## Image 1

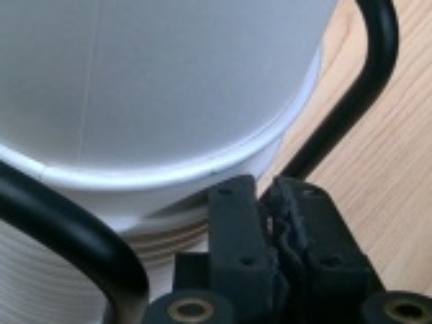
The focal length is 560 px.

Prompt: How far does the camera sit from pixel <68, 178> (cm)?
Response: 8.7

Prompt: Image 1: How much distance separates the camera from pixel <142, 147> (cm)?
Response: 8.7

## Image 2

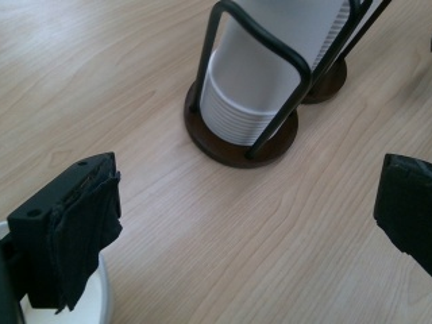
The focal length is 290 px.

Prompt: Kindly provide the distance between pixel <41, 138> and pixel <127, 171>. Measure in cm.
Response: 7.6

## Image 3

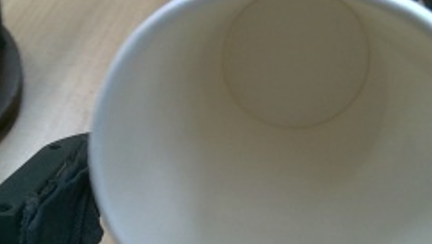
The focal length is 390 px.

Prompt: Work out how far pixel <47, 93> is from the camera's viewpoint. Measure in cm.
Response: 20.9

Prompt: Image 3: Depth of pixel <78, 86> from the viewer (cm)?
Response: 21.8

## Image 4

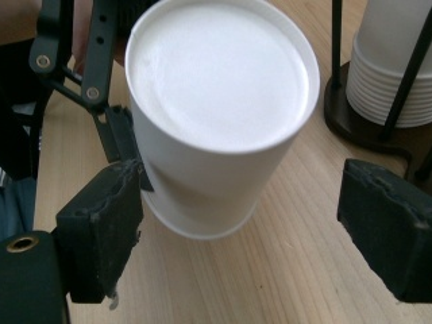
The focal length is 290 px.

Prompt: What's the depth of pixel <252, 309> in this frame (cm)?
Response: 18.7

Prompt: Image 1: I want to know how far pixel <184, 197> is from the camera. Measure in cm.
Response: 8.8

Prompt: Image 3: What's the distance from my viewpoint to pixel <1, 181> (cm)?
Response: 17.6

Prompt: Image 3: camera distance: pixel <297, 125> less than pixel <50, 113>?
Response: yes

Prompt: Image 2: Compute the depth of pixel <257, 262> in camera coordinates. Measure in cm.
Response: 22.5

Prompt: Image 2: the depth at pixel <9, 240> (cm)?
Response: 6.2

